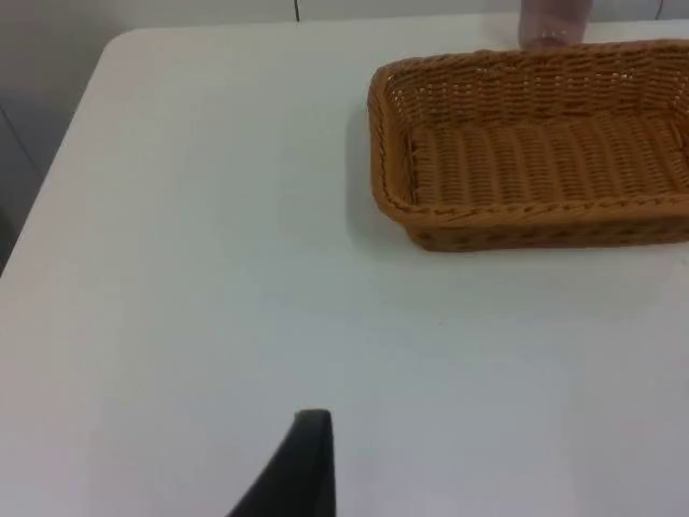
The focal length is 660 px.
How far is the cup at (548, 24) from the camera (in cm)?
64.0
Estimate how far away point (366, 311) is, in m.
0.489
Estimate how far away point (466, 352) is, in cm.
46.1
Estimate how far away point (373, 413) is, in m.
0.434
